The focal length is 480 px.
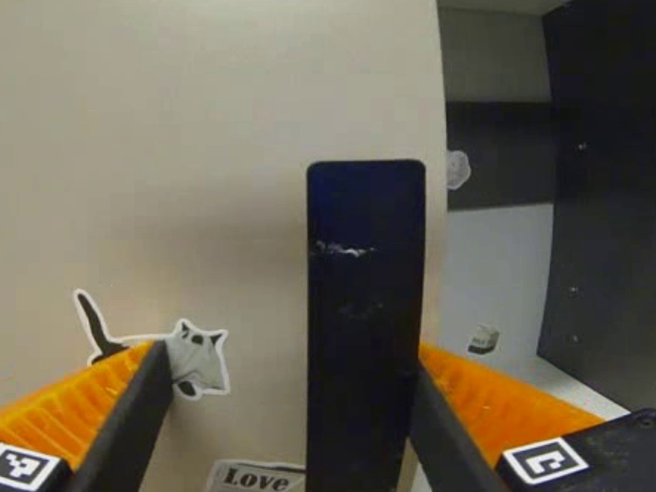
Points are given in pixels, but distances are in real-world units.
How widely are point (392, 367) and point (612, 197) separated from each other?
34.2cm

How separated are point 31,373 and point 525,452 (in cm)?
16.0

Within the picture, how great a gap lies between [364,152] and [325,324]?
60 millimetres

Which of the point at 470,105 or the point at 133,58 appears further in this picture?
the point at 470,105

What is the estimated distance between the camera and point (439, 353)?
144 millimetres

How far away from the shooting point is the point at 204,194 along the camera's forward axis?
0.457 feet

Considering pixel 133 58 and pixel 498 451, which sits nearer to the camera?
pixel 498 451

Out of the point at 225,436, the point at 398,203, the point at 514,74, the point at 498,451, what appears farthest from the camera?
the point at 514,74

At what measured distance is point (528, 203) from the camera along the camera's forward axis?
475 mm

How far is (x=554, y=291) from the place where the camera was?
484 mm

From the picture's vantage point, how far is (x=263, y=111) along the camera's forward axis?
0.136 m

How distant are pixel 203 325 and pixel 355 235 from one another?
6.5 centimetres

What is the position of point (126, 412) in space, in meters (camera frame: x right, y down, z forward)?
(-0.051, 0.054, 0.112)

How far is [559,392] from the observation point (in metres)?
0.427

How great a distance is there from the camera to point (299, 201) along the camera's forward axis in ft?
0.470

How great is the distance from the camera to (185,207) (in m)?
0.139

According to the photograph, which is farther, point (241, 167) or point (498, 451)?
point (241, 167)

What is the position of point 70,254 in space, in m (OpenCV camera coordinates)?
(-0.083, 0.007, 0.138)

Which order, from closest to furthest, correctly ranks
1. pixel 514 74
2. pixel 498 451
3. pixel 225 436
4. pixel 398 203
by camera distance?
pixel 498 451, pixel 398 203, pixel 225 436, pixel 514 74

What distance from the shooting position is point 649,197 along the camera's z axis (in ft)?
1.040

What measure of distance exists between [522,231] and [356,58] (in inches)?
15.93

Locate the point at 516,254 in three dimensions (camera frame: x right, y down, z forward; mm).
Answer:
(204, 19, 490)

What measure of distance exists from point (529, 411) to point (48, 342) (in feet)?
0.496
